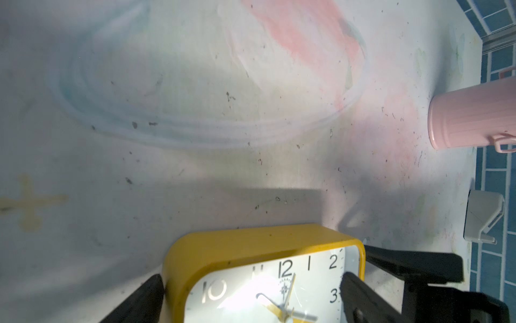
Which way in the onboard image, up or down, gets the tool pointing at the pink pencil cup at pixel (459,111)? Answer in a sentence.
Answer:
Head up to aim at the pink pencil cup at pixel (459,111).
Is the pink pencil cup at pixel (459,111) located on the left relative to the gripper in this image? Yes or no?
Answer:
No
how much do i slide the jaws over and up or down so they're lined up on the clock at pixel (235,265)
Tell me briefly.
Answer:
0.9 centimetres to the left and 0.9 centimetres up.
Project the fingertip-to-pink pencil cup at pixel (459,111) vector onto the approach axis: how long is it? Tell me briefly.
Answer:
22.4 centimetres more.
